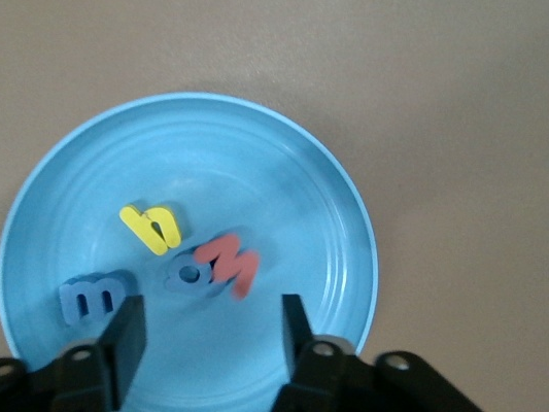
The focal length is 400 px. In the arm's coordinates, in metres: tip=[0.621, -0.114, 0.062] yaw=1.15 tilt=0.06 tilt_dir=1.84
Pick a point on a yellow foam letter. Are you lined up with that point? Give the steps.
Yellow foam letter: at (151, 227)
Spot straight below the gripper: (213, 265)
Gap right in the image ≈ -0.033 m
Gap up in the image ≈ 0.022 m
Image right, in the arm's axes = (cos(yaw), sin(yaw)) = (cos(1.15), sin(1.15)) = (0.408, 0.913)
Image up, in the arm's axes = (-sin(yaw), cos(yaw)) = (-0.913, 0.408)
Move = gap right × image right + gap up × image up = -0.033 × (0.408, 0.913) + 0.022 × (-0.913, 0.408) = (-0.034, -0.021) m
New position = tip + move = (0.621, -0.114) + (-0.034, -0.021) = (0.587, -0.135) m
Length of the move = √((-0.034)² + (-0.021)²) = 0.040 m
Lined up (within 0.02 m)? 0.040 ≥ 0.02, so no
